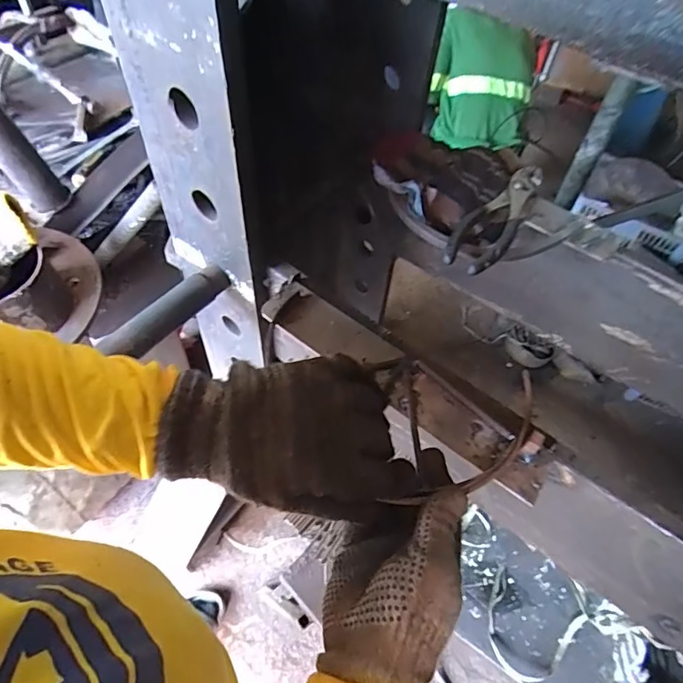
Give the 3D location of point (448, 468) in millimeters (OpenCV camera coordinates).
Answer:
(81, 96, 377)

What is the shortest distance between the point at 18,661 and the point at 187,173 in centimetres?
36.4

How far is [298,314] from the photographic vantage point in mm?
451

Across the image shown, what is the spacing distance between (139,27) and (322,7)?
26.2cm

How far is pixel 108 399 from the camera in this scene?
31.1 centimetres

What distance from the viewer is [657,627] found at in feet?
1.57

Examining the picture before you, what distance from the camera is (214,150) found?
38.7 centimetres

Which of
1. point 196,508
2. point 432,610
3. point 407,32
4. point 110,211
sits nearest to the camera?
point 432,610

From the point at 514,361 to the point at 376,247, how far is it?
2.949ft

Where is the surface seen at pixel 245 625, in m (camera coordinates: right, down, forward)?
(-0.223, 0.658, 1.157)

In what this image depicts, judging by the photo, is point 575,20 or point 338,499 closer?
point 575,20

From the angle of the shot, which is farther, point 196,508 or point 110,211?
point 196,508

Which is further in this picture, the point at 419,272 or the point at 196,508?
the point at 419,272

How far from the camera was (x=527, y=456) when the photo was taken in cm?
38.5

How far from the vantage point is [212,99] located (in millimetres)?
351

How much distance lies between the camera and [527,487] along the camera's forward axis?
1.240 feet

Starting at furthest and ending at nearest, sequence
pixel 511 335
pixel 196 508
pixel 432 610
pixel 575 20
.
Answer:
pixel 511 335 → pixel 196 508 → pixel 432 610 → pixel 575 20

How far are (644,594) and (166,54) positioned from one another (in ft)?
1.95

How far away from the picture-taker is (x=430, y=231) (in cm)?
52.5

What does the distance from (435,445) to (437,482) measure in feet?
0.10

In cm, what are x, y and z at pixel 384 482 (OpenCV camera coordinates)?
(2.7, 9.0, 31.9)

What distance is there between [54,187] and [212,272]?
1.131 ft

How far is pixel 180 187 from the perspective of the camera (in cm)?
46.6
